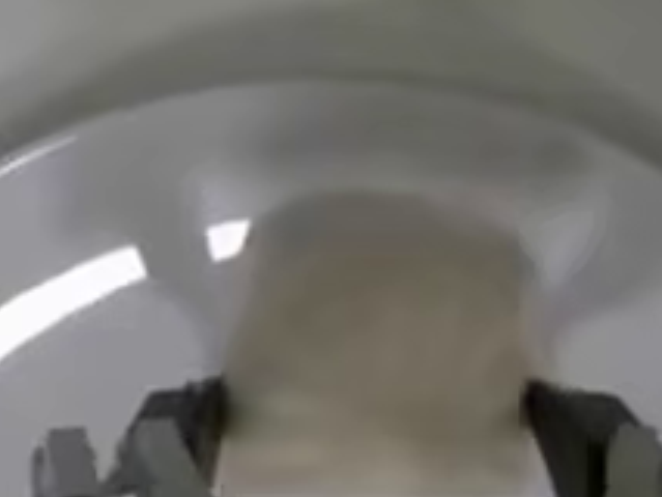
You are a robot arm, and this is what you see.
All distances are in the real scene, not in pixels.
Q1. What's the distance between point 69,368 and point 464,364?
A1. The distance from point 69,368 to point 464,364 is 93 millimeters.

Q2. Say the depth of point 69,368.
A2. Point 69,368 lies at roughly 248 millimeters from the camera.

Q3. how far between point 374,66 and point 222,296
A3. Taking depth into account, point 374,66 and point 222,296 are 70 millimeters apart.

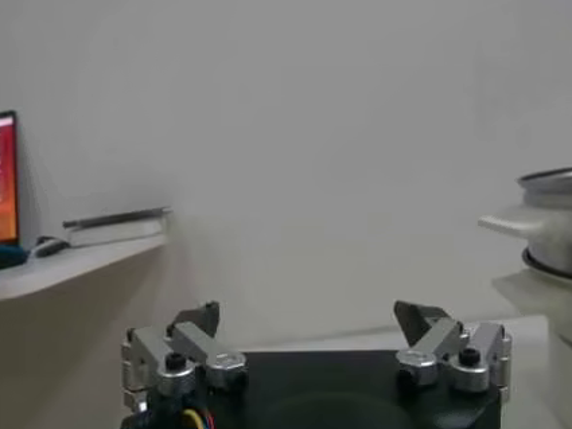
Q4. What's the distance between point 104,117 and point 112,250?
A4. The distance from point 104,117 to point 112,250 is 269 millimeters.

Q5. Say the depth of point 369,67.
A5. Point 369,67 lies at roughly 670 millimeters from the camera.

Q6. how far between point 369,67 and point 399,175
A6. Taking depth into account, point 369,67 and point 399,175 are 169 millimeters apart.

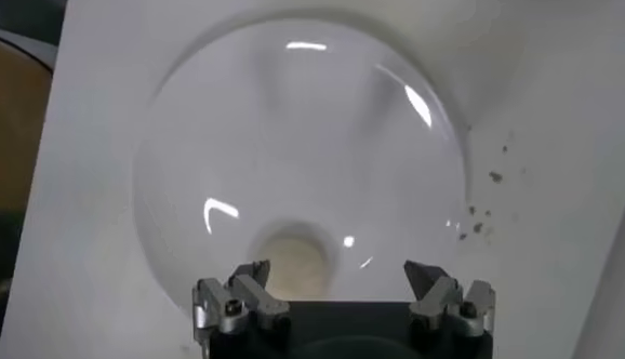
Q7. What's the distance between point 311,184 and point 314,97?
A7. The distance from point 311,184 to point 314,97 is 83 millimeters.

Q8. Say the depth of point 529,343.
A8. Point 529,343 lies at roughly 380 millimeters from the camera.

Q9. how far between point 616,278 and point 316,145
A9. Taking depth into account, point 616,278 and point 316,145 are 355 millimeters apart.

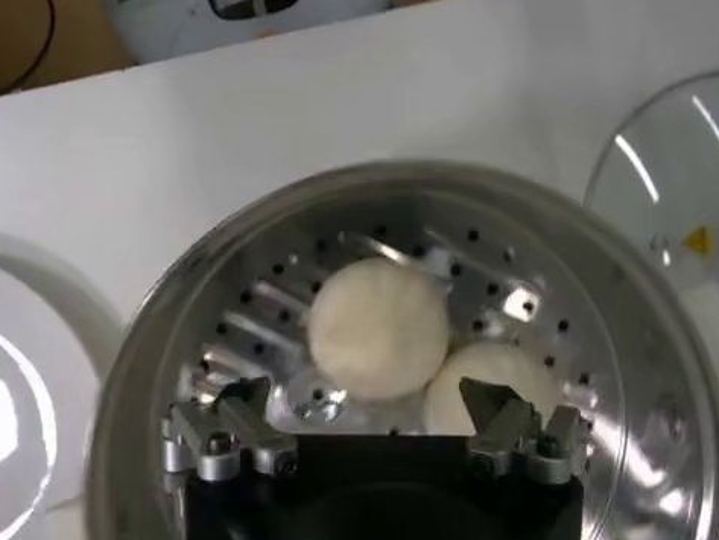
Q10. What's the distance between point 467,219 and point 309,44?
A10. The distance from point 467,219 to point 309,44 is 242 millimeters.

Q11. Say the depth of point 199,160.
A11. Point 199,160 lies at roughly 427 millimeters from the camera.

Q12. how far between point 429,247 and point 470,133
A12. Taking depth into account, point 429,247 and point 470,133 are 205 millimeters apart.

